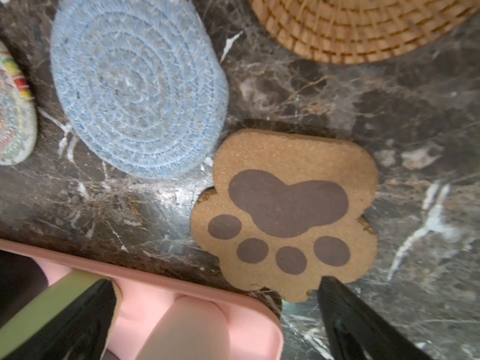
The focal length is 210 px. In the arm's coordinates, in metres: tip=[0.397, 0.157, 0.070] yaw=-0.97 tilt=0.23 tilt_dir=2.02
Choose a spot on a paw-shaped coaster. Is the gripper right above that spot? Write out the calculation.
Paw-shaped coaster: at (279, 221)
Going straight down, the gripper lands at: (235, 215)
Error right in the image ≈ 0.028 m
Error up in the image ≈ -0.001 m
Image right, in the arm's axes = (cos(yaw), sin(yaw)) = (cos(-0.97), sin(-0.97)) = (0.565, -0.825)
Image up, in the arm's axes = (-sin(yaw), cos(yaw)) = (0.825, 0.565)
Move = error right × image right + error up × image up = 0.028 × (0.565, -0.825) + (-0.001) × (0.825, 0.565) = (0.015, -0.024) m
New position = tip + move = (0.397, 0.157) + (0.015, -0.024) = (0.412, 0.133) m
Distance to move = √(0.015² + (-0.024)²) = 0.028 m
Lined up (within 0.02 m)? 0.028 ≥ 0.02, so no
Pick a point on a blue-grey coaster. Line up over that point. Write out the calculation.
Blue-grey coaster: at (141, 83)
Going straight down, the gripper lands at: (235, 215)
Error right in the image ≈ -0.056 m
Error up in the image ≈ 0.076 m
Image right, in the arm's axes = (cos(yaw), sin(yaw)) = (cos(-0.97), sin(-0.97)) = (0.565, -0.825)
Image up, in the arm's axes = (-sin(yaw), cos(yaw)) = (0.825, 0.565)
Move = error right × image right + error up × image up = -0.056 × (0.565, -0.825) + 0.076 × (0.825, 0.565) = (0.031, 0.089) m
New position = tip + move = (0.397, 0.157) + (0.031, 0.089) = (0.428, 0.246) m
Distance to move = √(0.031² + 0.089²) = 0.094 m
Lined up before moving (within 0.02 m)? 0.094 ≥ 0.02, so no
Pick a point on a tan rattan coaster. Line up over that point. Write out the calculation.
Tan rattan coaster: at (338, 20)
Going straight down, the gripper lands at: (235, 215)
Error right in the image ≈ 0.040 m
Error up in the image ≈ 0.101 m
Image right, in the arm's axes = (cos(yaw), sin(yaw)) = (cos(-0.97), sin(-0.97)) = (0.565, -0.825)
Image up, in the arm's axes = (-sin(yaw), cos(yaw)) = (0.825, 0.565)
Move = error right × image right + error up × image up = 0.040 × (0.565, -0.825) + 0.101 × (0.825, 0.565) = (0.106, 0.024) m
New position = tip + move = (0.397, 0.157) + (0.106, 0.024) = (0.503, 0.181) m
Distance to move = √(0.106² + 0.024²) = 0.109 m
Lined up before moving (within 0.02 m)? 0.109 ≥ 0.02, so no
